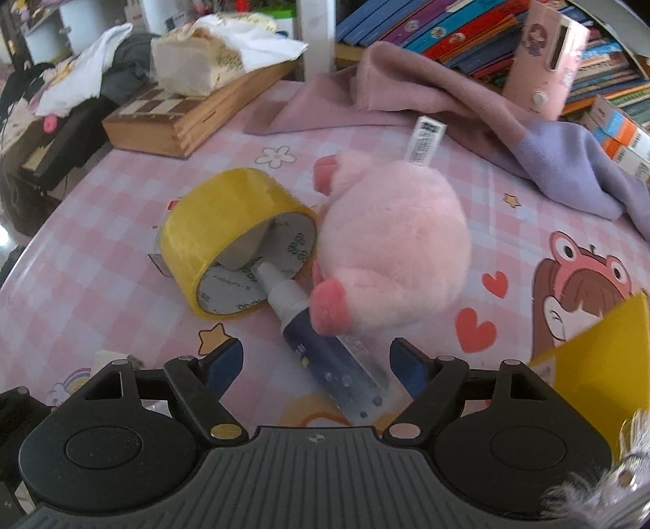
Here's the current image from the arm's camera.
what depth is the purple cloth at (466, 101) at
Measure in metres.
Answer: It's roughly 0.248 metres from the lens.
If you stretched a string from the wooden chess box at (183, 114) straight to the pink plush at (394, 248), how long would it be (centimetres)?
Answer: It's about 26.7 centimetres.
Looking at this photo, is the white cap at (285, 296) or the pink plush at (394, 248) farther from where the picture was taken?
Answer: The more distant is the white cap.
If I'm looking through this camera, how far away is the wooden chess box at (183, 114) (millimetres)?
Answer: That's 258 millimetres.
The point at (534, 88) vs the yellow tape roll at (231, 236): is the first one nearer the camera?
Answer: no
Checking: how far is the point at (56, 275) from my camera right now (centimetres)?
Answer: Approximately 21.9 centimetres.
